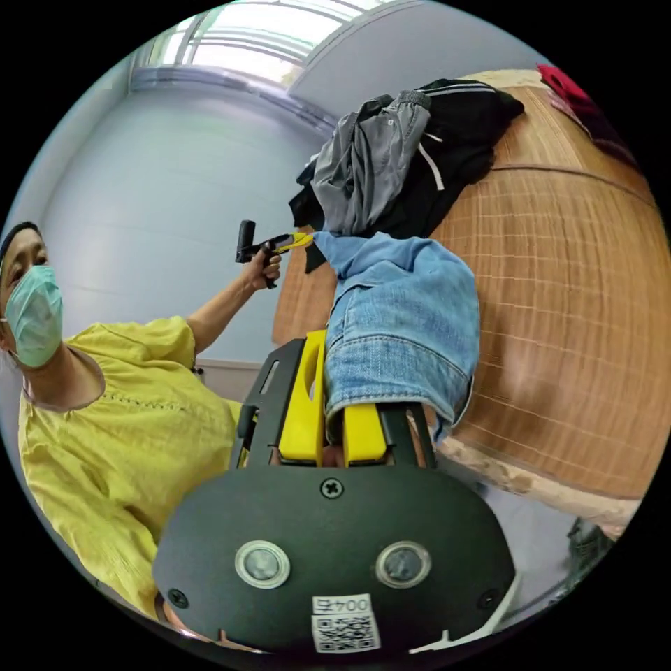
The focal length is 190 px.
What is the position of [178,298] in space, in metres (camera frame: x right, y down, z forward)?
(-1.202, -0.328, 1.166)

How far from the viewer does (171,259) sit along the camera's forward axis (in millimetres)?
1057

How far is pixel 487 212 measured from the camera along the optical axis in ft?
1.003

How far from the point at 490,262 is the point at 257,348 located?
172.6cm

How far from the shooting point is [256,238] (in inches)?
55.26

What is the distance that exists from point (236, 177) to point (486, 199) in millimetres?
1760

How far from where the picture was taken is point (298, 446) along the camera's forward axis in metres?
0.061

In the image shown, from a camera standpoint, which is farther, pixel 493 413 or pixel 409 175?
pixel 409 175

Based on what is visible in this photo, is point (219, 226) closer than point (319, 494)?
No

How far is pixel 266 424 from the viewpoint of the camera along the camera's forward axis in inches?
2.63

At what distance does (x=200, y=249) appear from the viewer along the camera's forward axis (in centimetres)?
117.3

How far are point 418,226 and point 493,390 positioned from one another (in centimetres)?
42.3

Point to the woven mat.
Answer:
(573, 314)

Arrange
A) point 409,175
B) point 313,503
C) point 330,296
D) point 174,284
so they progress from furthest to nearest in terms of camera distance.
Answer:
1. point 174,284
2. point 330,296
3. point 409,175
4. point 313,503

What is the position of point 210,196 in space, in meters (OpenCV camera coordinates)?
(-0.990, -1.132, 1.076)

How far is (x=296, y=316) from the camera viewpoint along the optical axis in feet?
3.017

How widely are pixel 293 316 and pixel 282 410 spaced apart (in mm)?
898

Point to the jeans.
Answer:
(398, 314)

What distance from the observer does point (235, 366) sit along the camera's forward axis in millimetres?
1584
